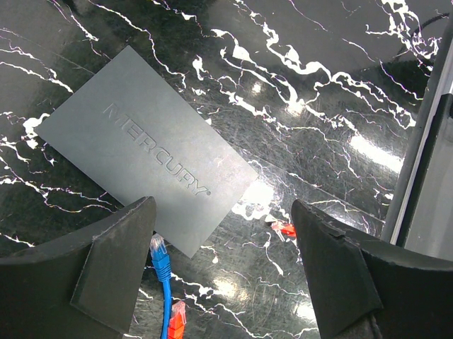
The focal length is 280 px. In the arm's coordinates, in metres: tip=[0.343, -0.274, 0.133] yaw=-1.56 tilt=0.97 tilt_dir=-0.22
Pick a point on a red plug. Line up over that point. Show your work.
Red plug: at (177, 325)
Going straight down, the gripper lands at: (188, 200)
Offset right in the image ≈ -0.003 m
Offset up in the image ≈ -0.114 m
Image right, in the arm's axes = (cos(yaw), sin(yaw)) = (cos(-1.56), sin(-1.56)) = (0.011, -1.000)
Image up, in the arm's axes = (-sin(yaw), cos(yaw)) = (1.000, 0.011)
Move = offset right × image right + offset up × image up = -0.003 × (0.011, -1.000) + (-0.114) × (1.000, 0.011) = (-0.114, 0.002) m
Goal = tip + move = (0.343, -0.274) + (-0.114, 0.002) = (0.229, -0.272) m
Length of the move = √((-0.114)² + 0.002²) = 0.114 m
Already lined up (within 0.02 m)? 0.114 ≥ 0.02, so no
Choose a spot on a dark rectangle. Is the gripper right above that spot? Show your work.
Dark rectangle: at (126, 128)
Going straight down, the gripper lands at: (188, 200)
Offset right in the image ≈ -0.052 m
Offset up in the image ≈ 0.058 m
Image right, in the arm's axes = (cos(yaw), sin(yaw)) = (cos(-1.56), sin(-1.56)) = (0.011, -1.000)
Image up, in the arm's axes = (-sin(yaw), cos(yaw)) = (1.000, 0.011)
Move = offset right × image right + offset up × image up = -0.052 × (0.011, -1.000) + 0.058 × (1.000, 0.011) = (0.057, 0.053) m
Goal = tip + move = (0.343, -0.274) + (0.057, 0.053) = (0.400, -0.221) m
Length of the move = √(0.057² + 0.053²) = 0.078 m
Lined up (within 0.02 m)? 0.078 ≥ 0.02, so no
